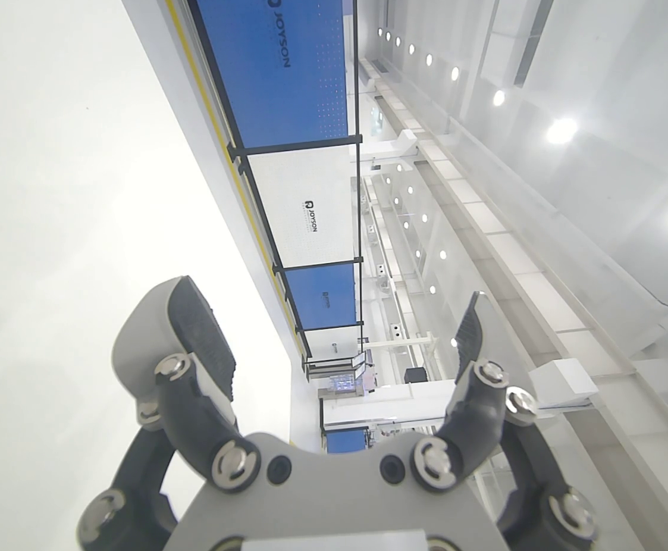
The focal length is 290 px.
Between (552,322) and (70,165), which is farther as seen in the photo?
(552,322)

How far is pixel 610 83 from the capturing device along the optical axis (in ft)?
8.849

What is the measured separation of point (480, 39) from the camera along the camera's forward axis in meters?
4.469

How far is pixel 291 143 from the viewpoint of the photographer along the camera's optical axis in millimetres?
2213

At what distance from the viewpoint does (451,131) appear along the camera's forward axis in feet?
18.302

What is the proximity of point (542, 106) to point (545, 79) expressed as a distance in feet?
1.024

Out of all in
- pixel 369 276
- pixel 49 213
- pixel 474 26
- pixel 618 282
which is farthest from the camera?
pixel 369 276

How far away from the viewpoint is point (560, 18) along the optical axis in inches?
123.52

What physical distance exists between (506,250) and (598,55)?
2437 millimetres

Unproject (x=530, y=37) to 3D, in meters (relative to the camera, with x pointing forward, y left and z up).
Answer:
(3.645, -2.723, 3.317)

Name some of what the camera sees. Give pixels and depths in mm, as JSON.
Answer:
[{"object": "table", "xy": [49, 155], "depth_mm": 204}]

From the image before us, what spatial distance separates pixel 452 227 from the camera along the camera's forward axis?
5405 millimetres

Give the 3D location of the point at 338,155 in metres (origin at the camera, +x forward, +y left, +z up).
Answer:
(2.131, -0.036, 0.953)

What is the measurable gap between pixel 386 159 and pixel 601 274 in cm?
443.8

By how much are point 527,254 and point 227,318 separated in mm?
4814

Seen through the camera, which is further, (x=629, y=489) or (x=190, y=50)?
(x=629, y=489)

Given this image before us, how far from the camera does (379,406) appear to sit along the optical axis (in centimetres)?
489.8

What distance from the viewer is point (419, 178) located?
6531 mm
